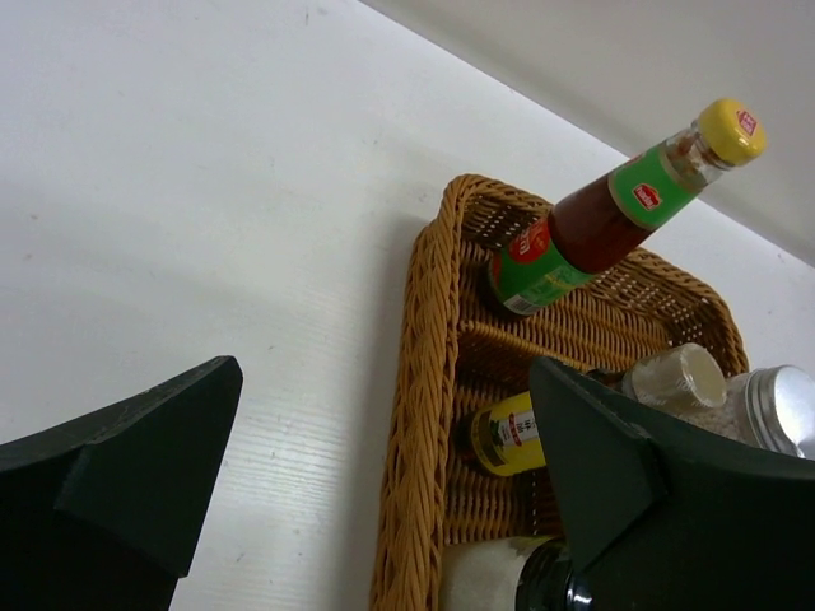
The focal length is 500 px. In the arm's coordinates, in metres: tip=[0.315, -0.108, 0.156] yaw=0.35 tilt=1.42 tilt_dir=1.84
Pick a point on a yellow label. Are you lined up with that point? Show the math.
Yellow label: pixel (504, 439)
Going straight down, the gripper lands at: (259, 464)
Error right in the picture ≈ 0.119 m
Error up in the picture ≈ 0.015 m
Picture right, in the arm's axes = (cos(yaw), sin(yaw)) = (cos(0.35), sin(0.35)) = (0.939, 0.343)
Picture up, in the arm's axes = (-sin(yaw), cos(yaw)) = (-0.343, 0.939)
Move = error right · picture right + error up · picture up = 0.119 · (0.939, 0.343) + 0.015 · (-0.343, 0.939) = (0.107, 0.055) m
Target = tip + move = (0.315, -0.108) + (0.107, 0.055) = (0.422, -0.053) m
Distance to move = √(0.107² + 0.055²) = 0.120 m
Lined up (within 0.02 m)? 0.120 ≥ 0.02, so no
